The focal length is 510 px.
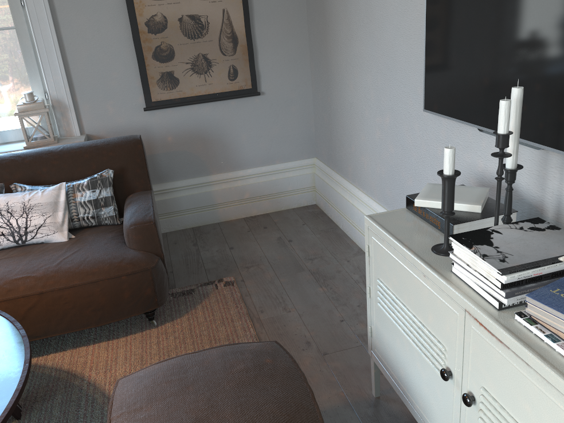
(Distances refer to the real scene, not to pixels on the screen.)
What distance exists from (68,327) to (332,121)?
2004 mm

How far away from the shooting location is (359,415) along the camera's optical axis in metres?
1.89

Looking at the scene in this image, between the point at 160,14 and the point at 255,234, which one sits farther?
the point at 255,234

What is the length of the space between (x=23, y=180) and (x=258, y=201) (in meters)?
1.61

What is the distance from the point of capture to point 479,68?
1745 mm

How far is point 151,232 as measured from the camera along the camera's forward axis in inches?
96.6

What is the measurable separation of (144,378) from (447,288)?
0.93 m

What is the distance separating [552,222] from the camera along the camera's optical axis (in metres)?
1.60

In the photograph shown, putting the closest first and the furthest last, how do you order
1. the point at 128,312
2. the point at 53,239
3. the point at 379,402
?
the point at 379,402 → the point at 128,312 → the point at 53,239

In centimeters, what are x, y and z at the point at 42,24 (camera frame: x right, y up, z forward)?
(-143, 112, 302)

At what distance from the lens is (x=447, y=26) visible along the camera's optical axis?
1877 mm

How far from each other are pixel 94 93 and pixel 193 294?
1481 mm

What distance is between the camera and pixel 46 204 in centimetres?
252

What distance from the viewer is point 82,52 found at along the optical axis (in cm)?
314

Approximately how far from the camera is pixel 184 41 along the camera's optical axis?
325 centimetres

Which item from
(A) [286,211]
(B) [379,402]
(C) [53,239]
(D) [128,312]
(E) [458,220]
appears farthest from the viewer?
(A) [286,211]

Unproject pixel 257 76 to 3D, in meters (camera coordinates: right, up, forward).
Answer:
(-0.17, 0.93, 3.49)

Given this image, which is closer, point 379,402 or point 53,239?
point 379,402

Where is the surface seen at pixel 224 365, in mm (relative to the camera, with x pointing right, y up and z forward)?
(-175, -469, 1544)

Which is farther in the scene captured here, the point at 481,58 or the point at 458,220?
the point at 481,58

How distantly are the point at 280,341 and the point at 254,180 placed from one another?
1611 mm

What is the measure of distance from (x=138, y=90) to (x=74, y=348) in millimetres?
1700

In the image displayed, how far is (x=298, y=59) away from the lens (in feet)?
11.6
